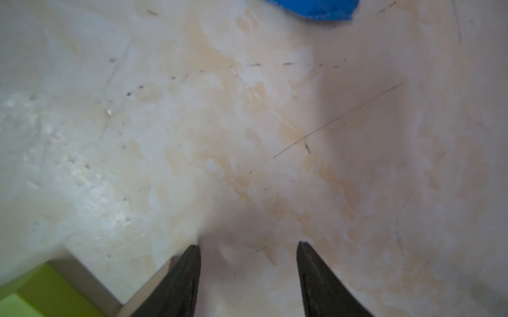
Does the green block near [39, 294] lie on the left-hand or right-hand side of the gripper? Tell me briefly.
Compared with the jaws, the green block near [39, 294] is off to the left.
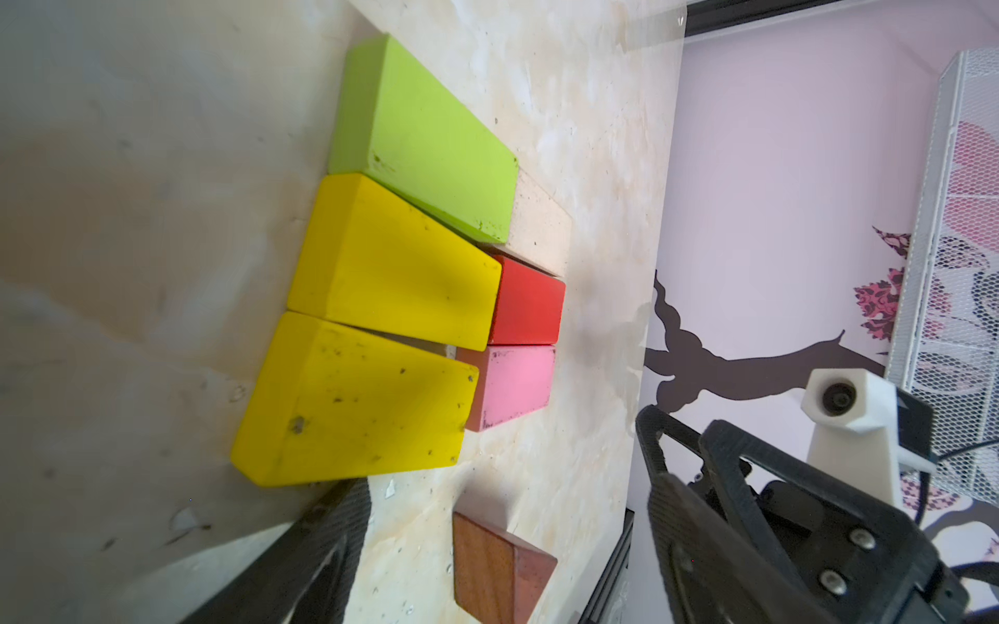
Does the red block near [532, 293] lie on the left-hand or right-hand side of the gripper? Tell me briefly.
Compared with the jaws, the red block near [532, 293] is off to the right.
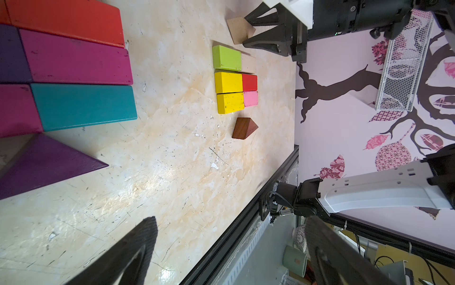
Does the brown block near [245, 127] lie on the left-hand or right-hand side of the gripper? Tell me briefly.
Compared with the jaws, the brown block near [245, 127] is off to the right.
